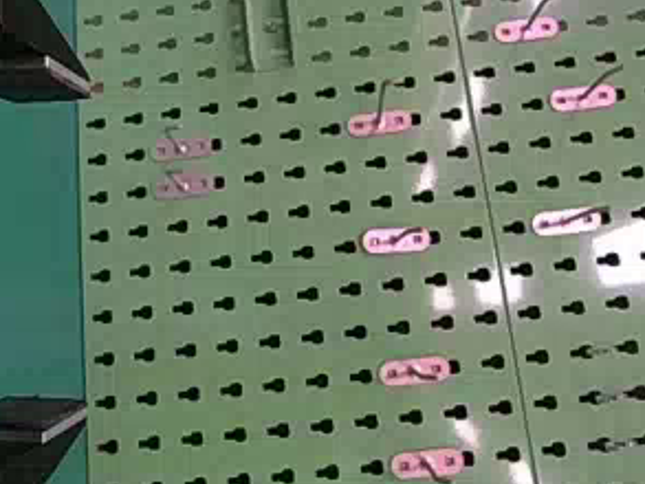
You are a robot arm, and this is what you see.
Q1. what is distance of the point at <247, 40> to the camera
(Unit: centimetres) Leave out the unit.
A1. 70.8

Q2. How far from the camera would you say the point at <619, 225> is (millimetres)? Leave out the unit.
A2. 647

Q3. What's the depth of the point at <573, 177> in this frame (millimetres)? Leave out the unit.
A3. 659

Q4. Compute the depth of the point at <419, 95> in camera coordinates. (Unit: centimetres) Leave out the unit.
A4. 68.4

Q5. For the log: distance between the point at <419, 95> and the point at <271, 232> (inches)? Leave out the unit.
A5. 11.3

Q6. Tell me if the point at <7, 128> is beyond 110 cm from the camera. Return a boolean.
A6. false

